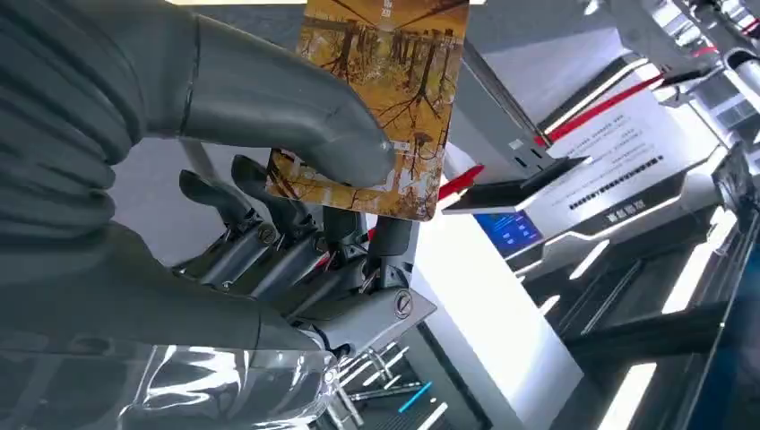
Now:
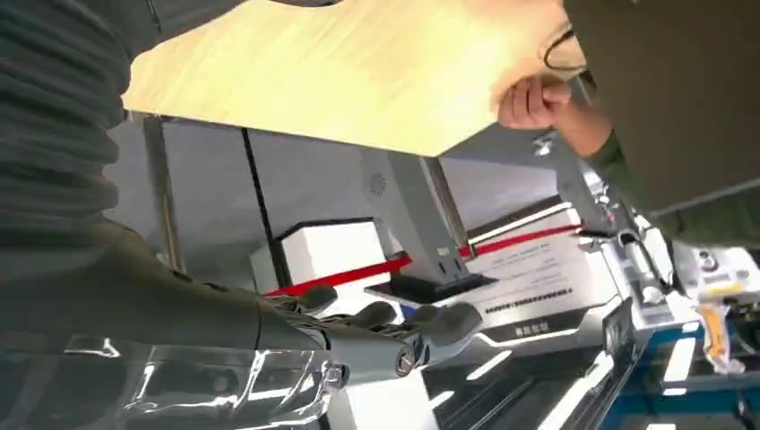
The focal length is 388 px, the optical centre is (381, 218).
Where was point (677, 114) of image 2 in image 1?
out of view
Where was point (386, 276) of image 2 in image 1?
[457, 194]
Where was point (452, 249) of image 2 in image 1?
[525, 139]
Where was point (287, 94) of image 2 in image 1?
out of view
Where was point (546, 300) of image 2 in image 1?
[634, 176]
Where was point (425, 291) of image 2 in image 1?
[509, 193]
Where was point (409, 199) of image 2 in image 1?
[460, 100]
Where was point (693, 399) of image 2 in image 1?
out of view
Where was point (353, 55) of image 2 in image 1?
out of view
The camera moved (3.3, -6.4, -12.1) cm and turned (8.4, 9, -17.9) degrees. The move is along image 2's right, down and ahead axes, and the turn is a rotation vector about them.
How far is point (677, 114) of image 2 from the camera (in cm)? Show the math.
Match in image 1: out of view, so can't triangulate
Depth: about 26.2 cm
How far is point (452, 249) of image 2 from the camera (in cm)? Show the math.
Match in image 1: (525, 139)
Lens distortion: small
With the camera's turn undone = (525, 139) rotated by (-8.4, -9, 17.9) degrees = (466, 234)
Disparity in y = 234 - 249 = -15 px
Pixels from centre = 234 - 218 = 16 px
Depth = (focal length * move down - pixels from centre * move ahead) / disparity = (388 * (-6.4) - 16 * (-12.1)) / (-15) = (-2483.2 - (-193.6)) / (-15) = -2289.6 / (-15) = 152.6 cm
